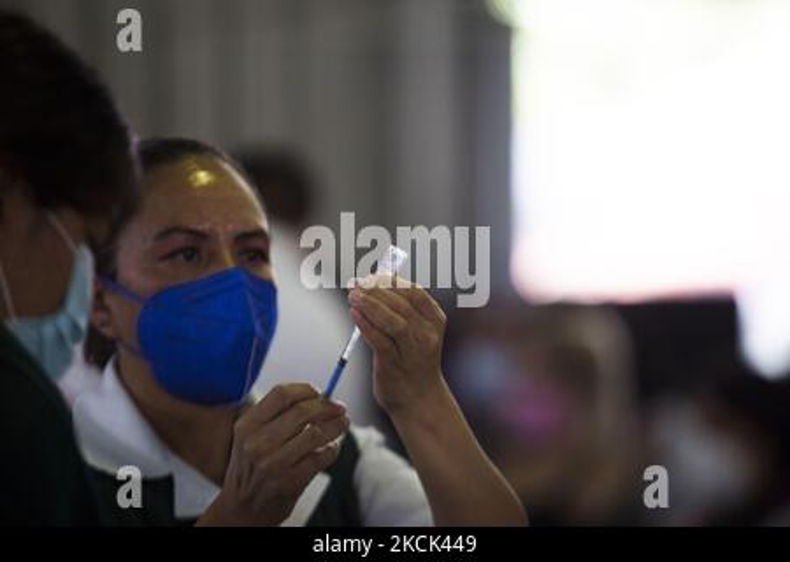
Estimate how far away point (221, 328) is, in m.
2.588
